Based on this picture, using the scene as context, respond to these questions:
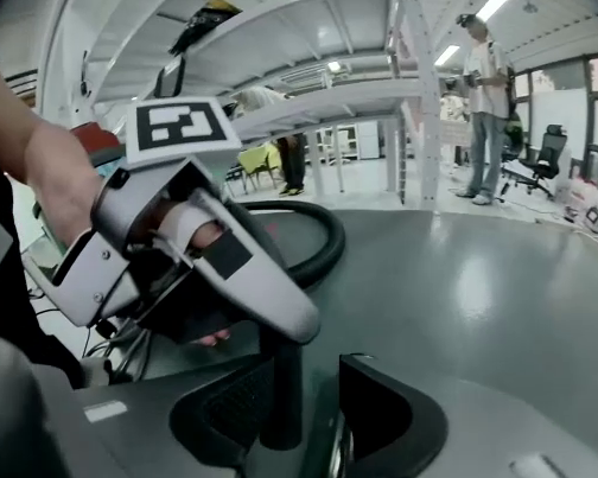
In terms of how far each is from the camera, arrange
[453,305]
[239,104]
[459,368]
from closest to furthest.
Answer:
[459,368] < [453,305] < [239,104]

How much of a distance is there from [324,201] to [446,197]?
1.391m

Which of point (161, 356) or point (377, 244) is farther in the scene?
point (377, 244)

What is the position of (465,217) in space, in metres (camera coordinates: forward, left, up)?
(0.392, -0.465, 0.076)

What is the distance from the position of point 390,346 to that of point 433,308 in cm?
9.0

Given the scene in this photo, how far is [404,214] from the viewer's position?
1.535 ft

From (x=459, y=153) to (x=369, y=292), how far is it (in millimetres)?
4337

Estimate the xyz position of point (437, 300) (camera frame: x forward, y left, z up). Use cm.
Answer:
(20.9, -20.3, -8.5)

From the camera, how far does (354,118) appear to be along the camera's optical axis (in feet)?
2.979

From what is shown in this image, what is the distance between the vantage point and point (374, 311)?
0.737ft

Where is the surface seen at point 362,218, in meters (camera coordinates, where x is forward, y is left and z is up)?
(0.487, -0.177, 0.059)

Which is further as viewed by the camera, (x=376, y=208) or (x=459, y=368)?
(x=376, y=208)

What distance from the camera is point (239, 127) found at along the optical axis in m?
0.582

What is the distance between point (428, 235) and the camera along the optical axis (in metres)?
0.354

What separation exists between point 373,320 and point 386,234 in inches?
9.57

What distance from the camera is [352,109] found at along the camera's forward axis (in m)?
0.764

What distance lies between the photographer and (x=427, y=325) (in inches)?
7.17

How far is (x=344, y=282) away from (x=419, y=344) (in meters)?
0.148

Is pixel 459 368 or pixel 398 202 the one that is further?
pixel 398 202

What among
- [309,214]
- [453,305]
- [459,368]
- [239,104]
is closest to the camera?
[459,368]

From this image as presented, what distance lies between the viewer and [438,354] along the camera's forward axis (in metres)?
0.146

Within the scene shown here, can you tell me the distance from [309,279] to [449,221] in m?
0.414

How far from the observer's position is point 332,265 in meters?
0.327
